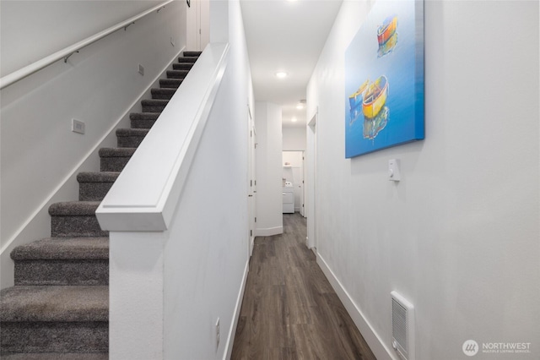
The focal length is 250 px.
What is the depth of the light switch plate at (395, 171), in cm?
135.2
